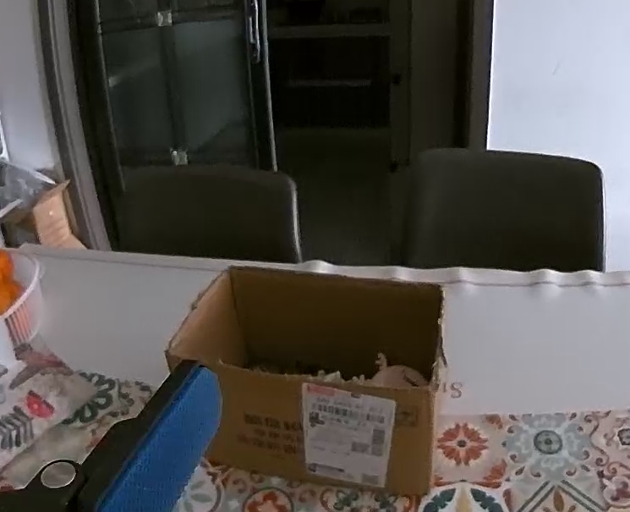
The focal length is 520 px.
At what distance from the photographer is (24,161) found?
1.905 m

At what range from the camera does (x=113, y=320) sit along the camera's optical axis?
29.25 inches

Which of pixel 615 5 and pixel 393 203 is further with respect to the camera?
pixel 393 203

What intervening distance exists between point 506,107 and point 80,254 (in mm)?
1207

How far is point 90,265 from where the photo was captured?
0.887 metres

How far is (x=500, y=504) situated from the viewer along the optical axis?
42.8 centimetres

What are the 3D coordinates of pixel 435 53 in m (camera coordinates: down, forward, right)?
(-0.661, 1.582, 0.376)

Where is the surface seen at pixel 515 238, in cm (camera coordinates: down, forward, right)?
(-3.0, 89.8, 36.2)

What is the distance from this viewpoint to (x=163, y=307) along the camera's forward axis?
764 millimetres

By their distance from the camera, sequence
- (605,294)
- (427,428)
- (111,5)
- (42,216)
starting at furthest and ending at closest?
(42,216) → (111,5) → (605,294) → (427,428)

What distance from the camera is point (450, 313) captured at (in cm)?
69.0

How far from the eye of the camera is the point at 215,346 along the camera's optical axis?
534 millimetres

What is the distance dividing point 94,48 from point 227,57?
55.0 centimetres

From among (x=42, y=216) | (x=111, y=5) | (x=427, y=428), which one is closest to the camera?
(x=427, y=428)

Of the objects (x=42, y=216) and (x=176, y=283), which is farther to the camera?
(x=42, y=216)

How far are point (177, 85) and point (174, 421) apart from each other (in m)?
1.813

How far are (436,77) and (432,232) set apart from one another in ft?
2.900

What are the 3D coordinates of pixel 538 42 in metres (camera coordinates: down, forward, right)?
(-0.611, 1.299, 0.619)

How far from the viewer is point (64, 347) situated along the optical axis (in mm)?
692

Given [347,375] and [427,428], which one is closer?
[427,428]

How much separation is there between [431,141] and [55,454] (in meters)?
1.538

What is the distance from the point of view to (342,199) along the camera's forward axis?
2.640 meters

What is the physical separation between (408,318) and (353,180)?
2.382 metres
